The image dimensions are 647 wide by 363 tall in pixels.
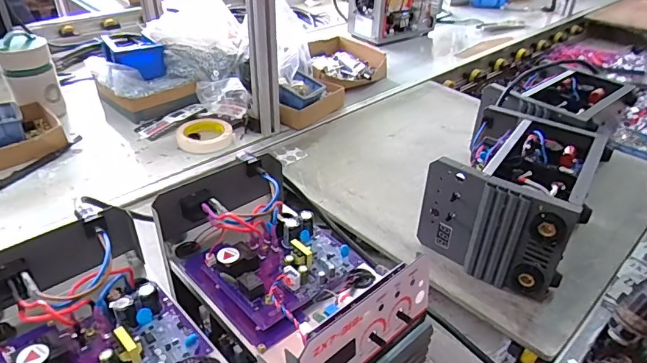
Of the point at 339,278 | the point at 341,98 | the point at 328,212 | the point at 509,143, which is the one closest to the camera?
the point at 339,278

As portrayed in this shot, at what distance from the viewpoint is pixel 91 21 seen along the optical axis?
1.602m

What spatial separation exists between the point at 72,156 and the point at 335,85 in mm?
557

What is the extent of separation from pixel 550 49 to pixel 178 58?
119.4 centimetres

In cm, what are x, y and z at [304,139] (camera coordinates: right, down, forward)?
(-3.8, -8.5, 91.5)

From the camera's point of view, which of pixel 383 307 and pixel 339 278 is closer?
pixel 383 307

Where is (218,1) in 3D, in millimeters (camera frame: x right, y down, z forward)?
(-281, -480, 1202)

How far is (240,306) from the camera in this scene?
399 millimetres

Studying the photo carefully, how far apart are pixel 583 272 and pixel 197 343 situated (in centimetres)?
52.9

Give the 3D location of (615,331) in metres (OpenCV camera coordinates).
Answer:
(0.346, 0.178, 0.525)

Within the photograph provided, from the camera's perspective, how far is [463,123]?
0.961 m

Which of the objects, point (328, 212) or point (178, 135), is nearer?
point (328, 212)

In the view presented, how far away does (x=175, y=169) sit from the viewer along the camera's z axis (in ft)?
2.641

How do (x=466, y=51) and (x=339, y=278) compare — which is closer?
(x=339, y=278)

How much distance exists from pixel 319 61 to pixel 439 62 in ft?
1.454

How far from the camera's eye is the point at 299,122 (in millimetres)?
928

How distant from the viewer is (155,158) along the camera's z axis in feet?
2.740

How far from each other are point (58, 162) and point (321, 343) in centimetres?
70.7

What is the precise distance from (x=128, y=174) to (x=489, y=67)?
1085 mm

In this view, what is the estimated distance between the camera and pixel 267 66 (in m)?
0.829

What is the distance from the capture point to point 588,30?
1.718 m

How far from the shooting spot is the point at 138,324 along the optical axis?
369 millimetres

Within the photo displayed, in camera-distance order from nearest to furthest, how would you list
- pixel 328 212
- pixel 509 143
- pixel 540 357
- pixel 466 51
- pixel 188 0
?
pixel 540 357, pixel 509 143, pixel 328 212, pixel 188 0, pixel 466 51
